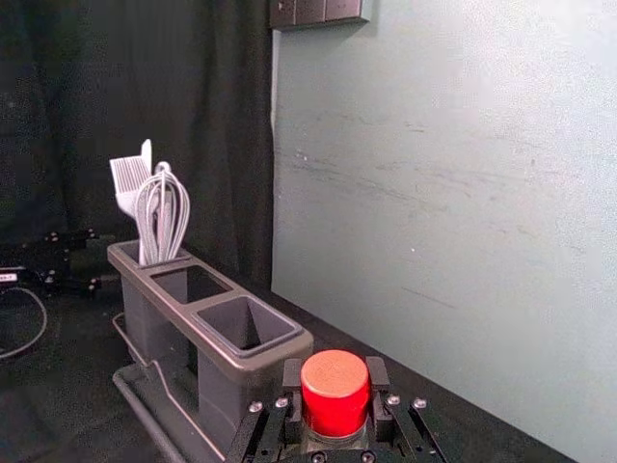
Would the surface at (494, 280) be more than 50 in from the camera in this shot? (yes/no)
No
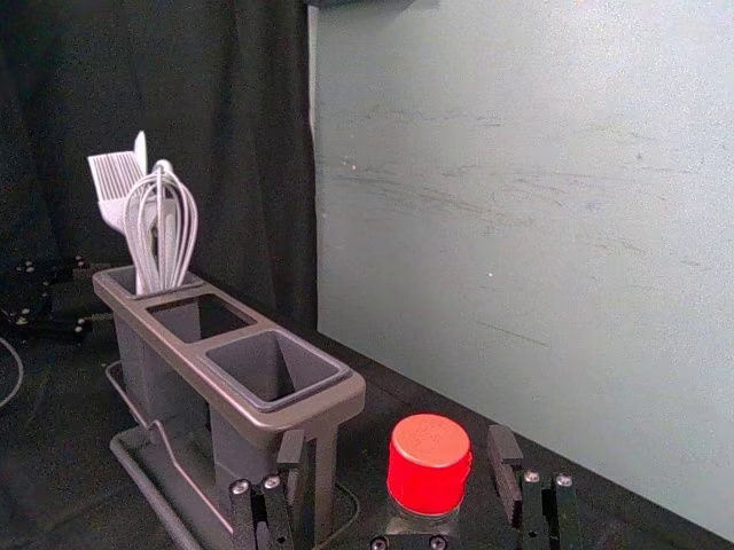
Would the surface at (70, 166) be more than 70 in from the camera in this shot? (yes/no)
No
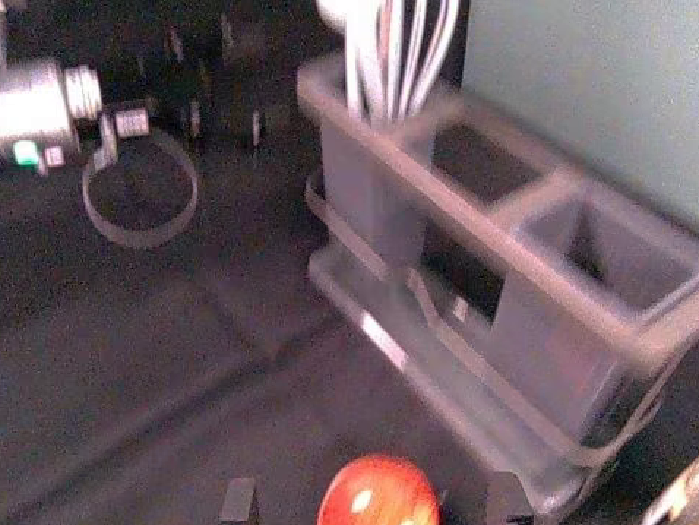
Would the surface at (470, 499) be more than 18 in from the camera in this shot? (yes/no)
No
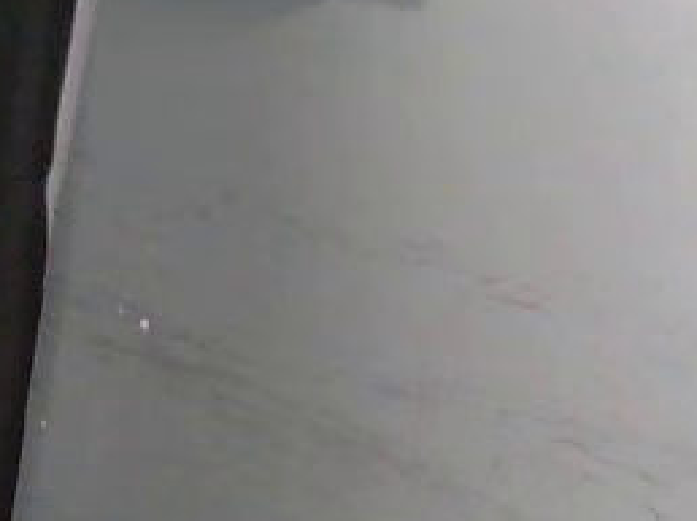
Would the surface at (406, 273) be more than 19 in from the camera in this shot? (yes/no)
Yes
